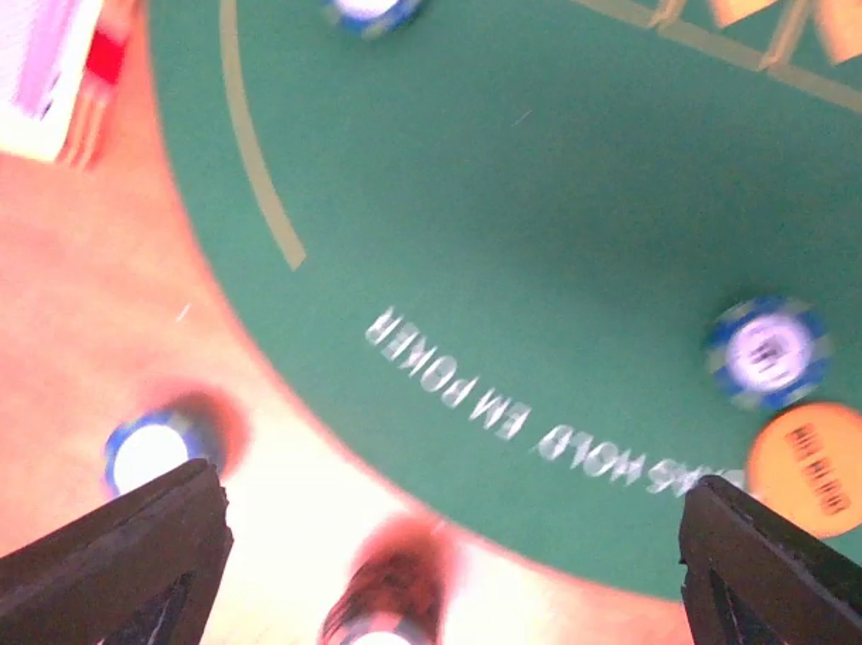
How far away is the orange button from the hand's fingertips? Answer in millimeters. Roughly is fine. ~178 millimetres
Find: distance between gripper tips and the blue chip. Answer in millimeters. Roughly is fine. ~157 millimetres
